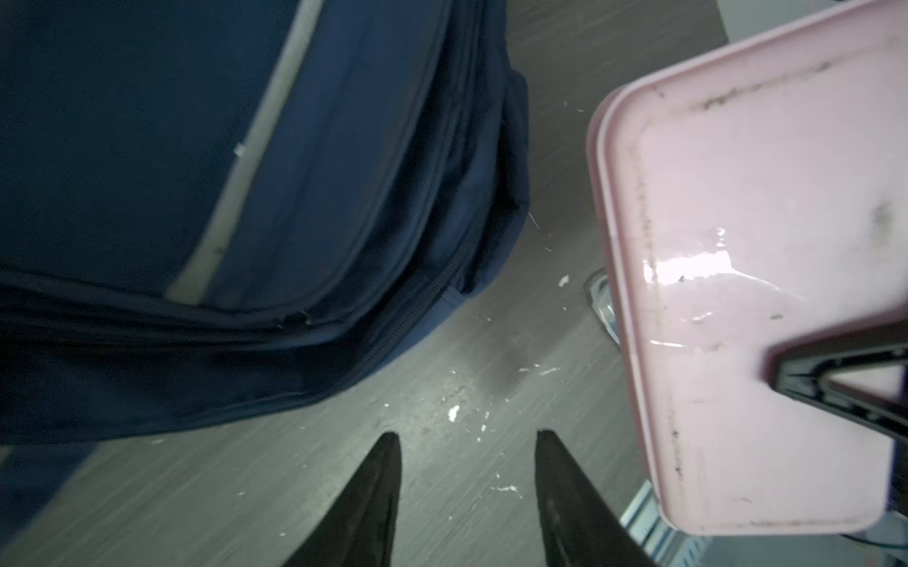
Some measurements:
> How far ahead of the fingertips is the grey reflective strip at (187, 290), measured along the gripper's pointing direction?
3.9cm
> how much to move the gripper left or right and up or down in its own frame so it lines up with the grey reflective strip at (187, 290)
Left 10.0cm, then up 3.1cm
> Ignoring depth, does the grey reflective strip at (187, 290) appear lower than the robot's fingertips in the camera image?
No
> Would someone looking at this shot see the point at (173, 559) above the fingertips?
No
